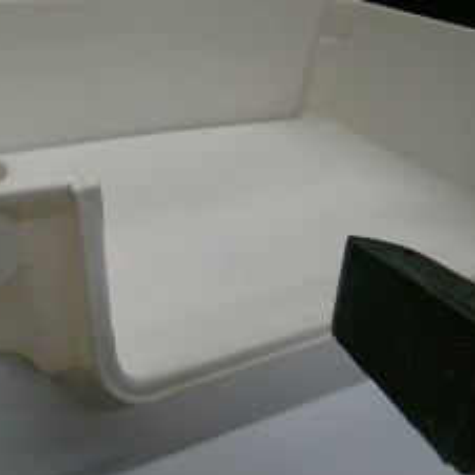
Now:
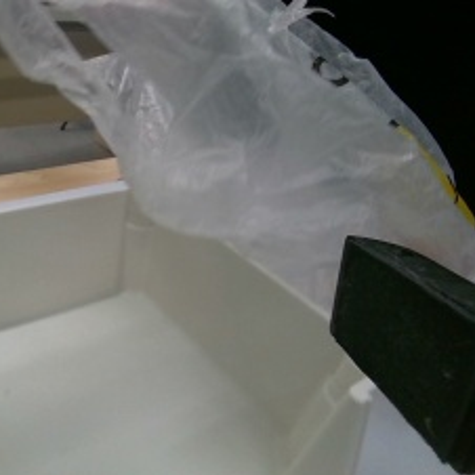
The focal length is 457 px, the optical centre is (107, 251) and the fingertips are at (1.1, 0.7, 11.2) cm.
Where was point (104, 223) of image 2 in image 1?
[290, 35]
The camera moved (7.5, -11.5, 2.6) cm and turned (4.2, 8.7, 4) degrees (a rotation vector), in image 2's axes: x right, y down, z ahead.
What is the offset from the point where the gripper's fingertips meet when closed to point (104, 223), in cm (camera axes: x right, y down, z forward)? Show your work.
Same point in image 1: (290, 35)
Lens distortion: small
Corrected for the turn = (290, 35) rotated by (-4.2, -8.7, -4) degrees = (196, 74)
Parallax in y = 74 - 223 = -149 px
Pixels from centre = 74 - 251 = -177 px
Depth = (focal length * move down - pixels from centre * move ahead) / parallax = (457 * (-11.5) - (-177) * 2.6) / (-149) = (-5255.5 - (-460.2)) / (-149) = -4795.3 / (-149) = 32.2 cm
Right of the camera = (x - centre x) * depth / focal length = (104 - 107) * 32.2 / 457 = -0.2 cm
Down from the camera = (y - centre y) * depth / focal length = (223 - 251) * 32.2 / 457 = -2.0 cm
Offset = (right, down, depth) - fingertips = (-0.2, -2.0, 32.2) - (1.1, 0.7, 11.2) = (-1.3, -2.7, 21.0) cm
Would the fingertips close on that exact spot? no
